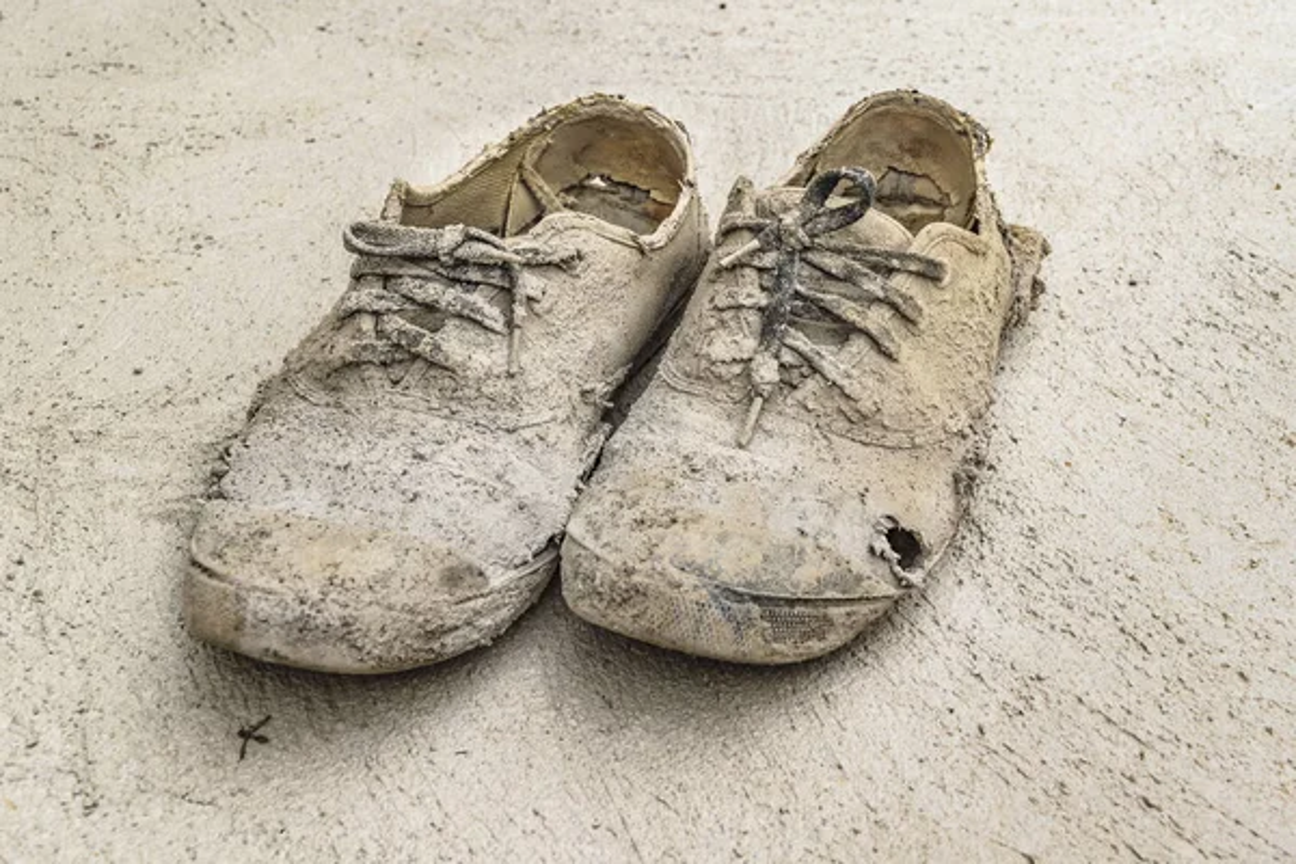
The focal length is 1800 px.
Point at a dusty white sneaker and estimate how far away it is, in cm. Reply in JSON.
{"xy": [450, 398], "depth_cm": 52.1}
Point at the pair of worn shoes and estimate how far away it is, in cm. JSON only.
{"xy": [692, 363], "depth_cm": 54.0}
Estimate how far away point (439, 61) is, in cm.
76.1
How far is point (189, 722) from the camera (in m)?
0.485
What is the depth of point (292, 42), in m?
0.773
